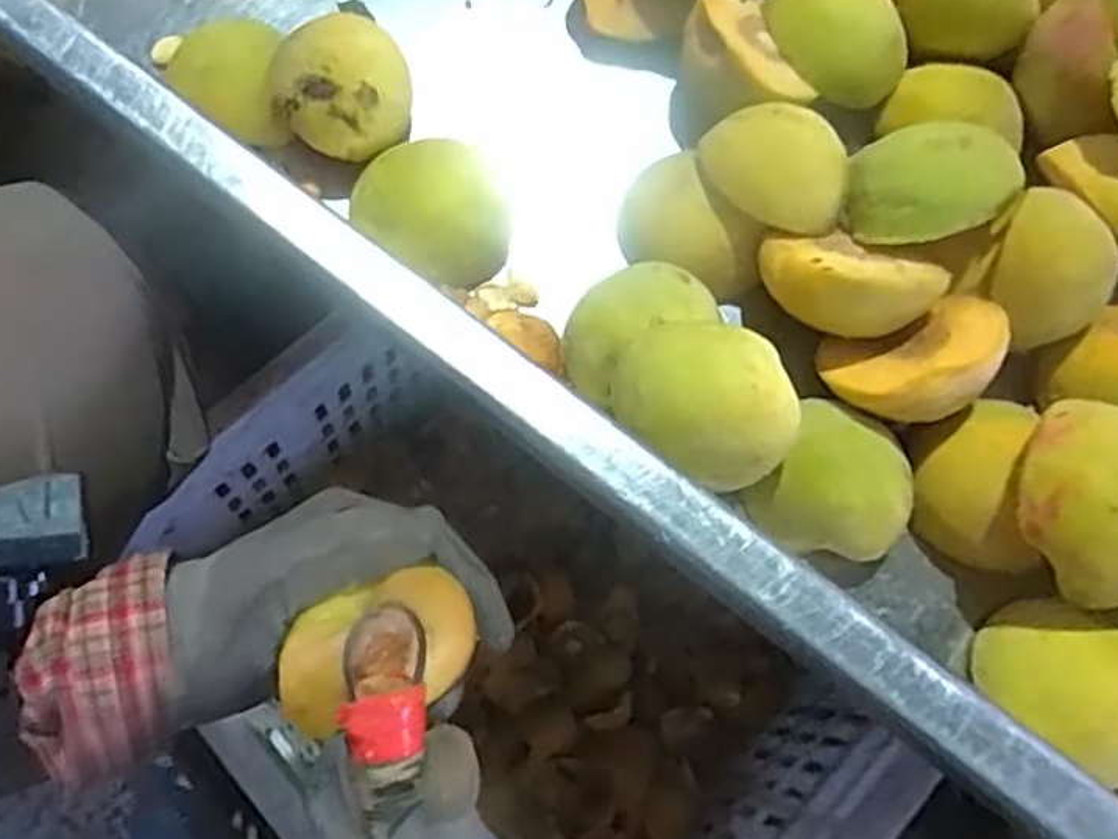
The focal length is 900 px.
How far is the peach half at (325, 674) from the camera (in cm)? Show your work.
Endpoints: (276, 686), (477, 625)
Actual span ≈ 7.2 cm
Span in pixels = √((477 - 276)² + (686 - 625)²) = 210 px
Depth = focal length × actual span / span in pixels = 900 × 7.2 / 210 = 30.9 cm
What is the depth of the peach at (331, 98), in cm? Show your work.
Endpoints: (341, 11), (342, 164)
Actual span ≈ 5.9 cm
Span in pixels = √((342 - 341)² + (164 - 11)²) = 153 px
Depth = focal length × actual span / span in pixels = 900 × 5.9 / 153 = 34.7 cm
